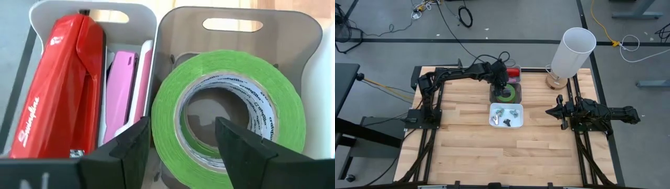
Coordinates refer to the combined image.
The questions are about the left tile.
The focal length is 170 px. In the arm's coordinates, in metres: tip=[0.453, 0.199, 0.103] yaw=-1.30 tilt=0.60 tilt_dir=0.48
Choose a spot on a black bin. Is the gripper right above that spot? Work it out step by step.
Black bin: pixel (293, 23)
Spot straight below the gripper: (188, 129)
Gap right in the image ≈ 0.098 m
Gap up in the image ≈ 0.090 m
Image right, in the arm's axes = (cos(yaw), sin(yaw)) = (cos(-1.30), sin(-1.30)) = (0.267, -0.964)
Image up, in the arm's axes = (-sin(yaw), cos(yaw)) = (0.964, 0.267)
Move = gap right * image right + gap up * image up = 0.098 * (0.267, -0.964) + 0.090 * (0.964, 0.267) = (0.113, -0.070) m
Goal = tip + move = (0.453, 0.199) + (0.113, -0.070) = (0.566, 0.129) m
Distance to move = sqrt(0.113^2 + (-0.070)^2) = 0.133 m
Lined up (within 0.02 m)? 0.133 >= 0.02, so no
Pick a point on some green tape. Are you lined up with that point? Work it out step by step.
Green tape: pixel (233, 65)
Spot straight below the gripper: (188, 129)
Gap right in the image ≈ 0.040 m
Gap up in the image ≈ 0.050 m
Image right, in the arm's axes = (cos(yaw), sin(yaw)) = (cos(-1.30), sin(-1.30)) = (0.267, -0.964)
Image up, in the arm's axes = (-sin(yaw), cos(yaw)) = (0.964, 0.267)
Move = gap right * image right + gap up * image up = 0.040 * (0.267, -0.964) + 0.050 * (0.964, 0.267) = (0.059, -0.025) m
Goal = tip + move = (0.453, 0.199) + (0.059, -0.025) = (0.512, 0.174) m
Distance to move = sqrt(0.059^2 + (-0.025)^2) = 0.064 m
Lined up (within 0.02 m)? 0.064 >= 0.02, so no
